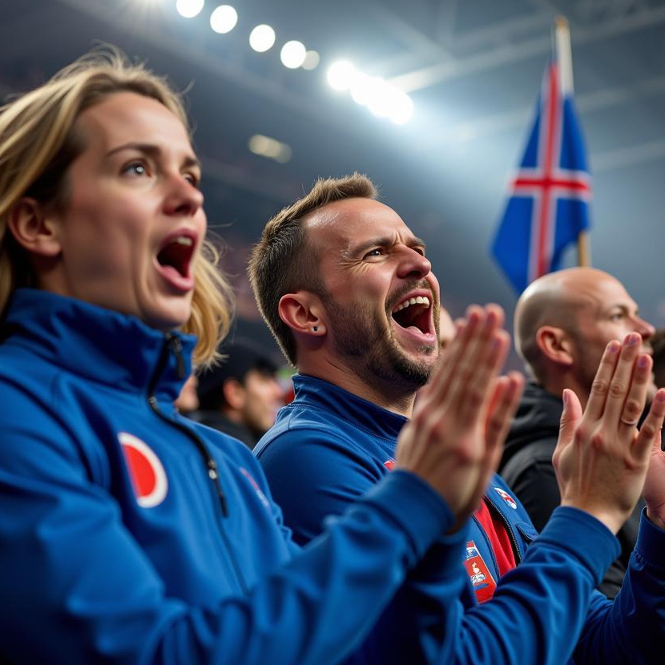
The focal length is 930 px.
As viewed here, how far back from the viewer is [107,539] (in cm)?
93

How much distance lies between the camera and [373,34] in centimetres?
1168

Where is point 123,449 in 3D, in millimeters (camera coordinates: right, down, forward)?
(-238, 133, 1063)

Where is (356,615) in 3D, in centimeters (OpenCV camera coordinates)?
(2, 29, 95)

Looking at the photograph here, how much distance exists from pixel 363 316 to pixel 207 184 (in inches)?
439

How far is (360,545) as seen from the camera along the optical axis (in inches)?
38.7

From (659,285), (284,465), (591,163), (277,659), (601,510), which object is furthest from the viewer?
(659,285)

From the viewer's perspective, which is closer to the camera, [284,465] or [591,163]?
[284,465]

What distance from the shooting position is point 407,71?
1243 cm

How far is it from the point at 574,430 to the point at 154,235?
0.70m

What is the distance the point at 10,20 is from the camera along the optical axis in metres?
9.74

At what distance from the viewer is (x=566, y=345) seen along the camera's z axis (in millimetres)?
2951

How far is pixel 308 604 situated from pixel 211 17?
10.1 m

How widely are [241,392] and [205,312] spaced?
2.88 metres

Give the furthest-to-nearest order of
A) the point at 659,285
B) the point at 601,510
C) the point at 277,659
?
1. the point at 659,285
2. the point at 601,510
3. the point at 277,659

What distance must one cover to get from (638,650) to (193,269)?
100cm

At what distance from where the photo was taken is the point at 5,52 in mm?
10238

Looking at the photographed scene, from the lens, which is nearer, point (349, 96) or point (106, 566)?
point (106, 566)

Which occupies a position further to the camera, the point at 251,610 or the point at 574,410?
the point at 574,410

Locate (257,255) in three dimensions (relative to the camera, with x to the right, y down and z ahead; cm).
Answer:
(-18, -18, 217)

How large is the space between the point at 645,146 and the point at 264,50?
25.3 feet

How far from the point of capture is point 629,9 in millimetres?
11031

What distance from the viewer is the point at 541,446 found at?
2.57 metres
